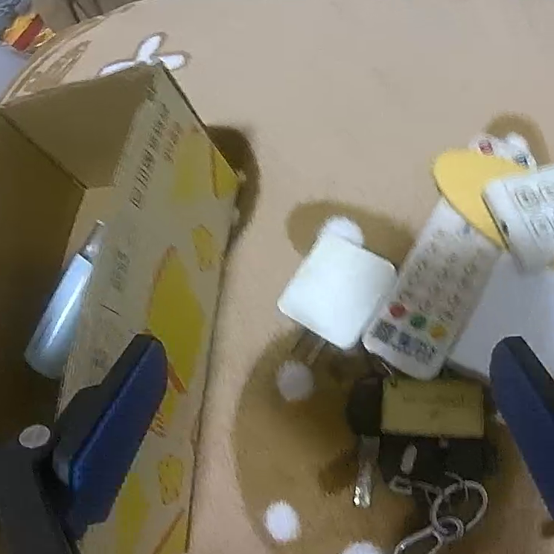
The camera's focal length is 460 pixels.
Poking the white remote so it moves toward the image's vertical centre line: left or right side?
right
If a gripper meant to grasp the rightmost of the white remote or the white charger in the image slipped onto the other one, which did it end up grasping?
the white charger
